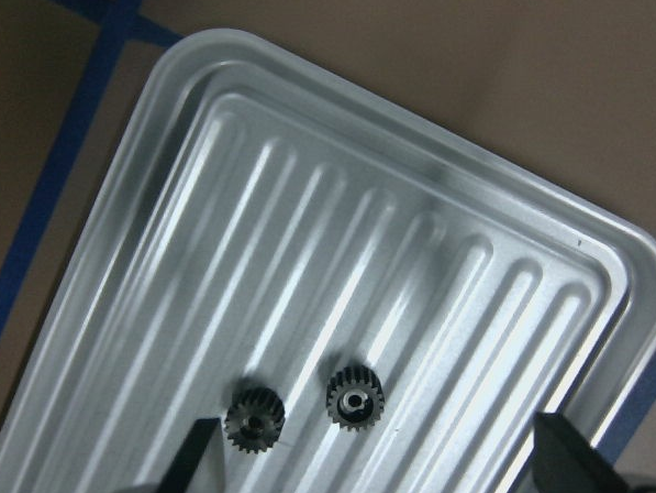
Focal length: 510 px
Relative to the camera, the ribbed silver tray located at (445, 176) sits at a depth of nineteen centimetres.
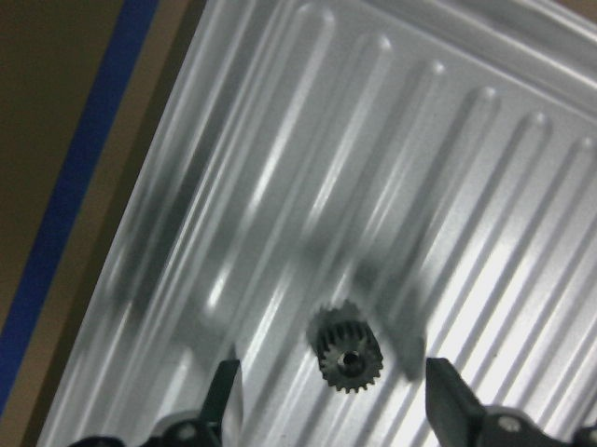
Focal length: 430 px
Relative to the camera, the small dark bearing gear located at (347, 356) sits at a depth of fifteen centimetres.
